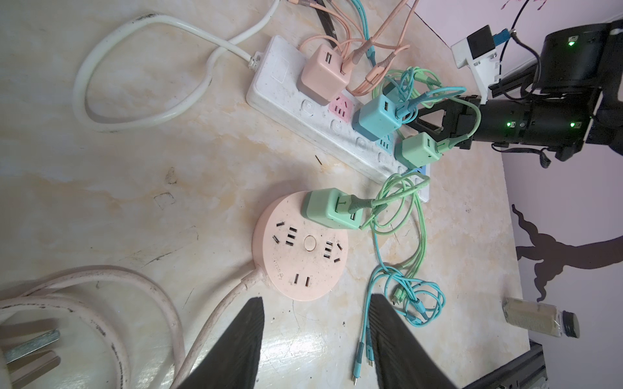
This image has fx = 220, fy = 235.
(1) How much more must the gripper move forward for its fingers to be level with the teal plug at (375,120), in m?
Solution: 0.198 m
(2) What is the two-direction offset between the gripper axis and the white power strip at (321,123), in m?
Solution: right by 0.009 m, up by 0.035 m
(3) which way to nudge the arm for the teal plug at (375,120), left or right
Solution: right
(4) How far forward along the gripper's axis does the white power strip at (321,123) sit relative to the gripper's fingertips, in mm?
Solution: 193 mm
